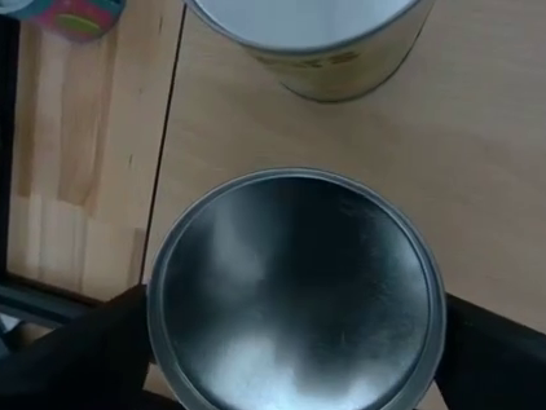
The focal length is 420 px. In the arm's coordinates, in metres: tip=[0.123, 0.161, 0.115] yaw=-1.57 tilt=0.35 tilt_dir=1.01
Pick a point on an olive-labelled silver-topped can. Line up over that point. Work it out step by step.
Olive-labelled silver-topped can: at (334, 44)
Where the gripper would land: (296, 309)
Error right in the picture ≈ 0.010 m
Error up in the picture ≈ 0.062 m
Picture right, in the arm's axes = (cos(yaw), sin(yaw)) = (cos(-1.57), sin(-1.57)) = (0.001, -1.000)
Picture up, in the arm's axes = (-sin(yaw), cos(yaw)) = (1.000, 0.001)
Move = error right × picture right + error up × picture up = 0.010 × (0.001, -1.000) + 0.062 × (1.000, 0.001) = (0.062, -0.010) m
Target = tip + move = (0.123, 0.161) + (0.062, -0.010) = (0.185, 0.151) m
Length of the move = √(0.062² + (-0.010)²) = 0.063 m
Lined up before the move (within 0.02 m)? 0.063 ≥ 0.02, so no
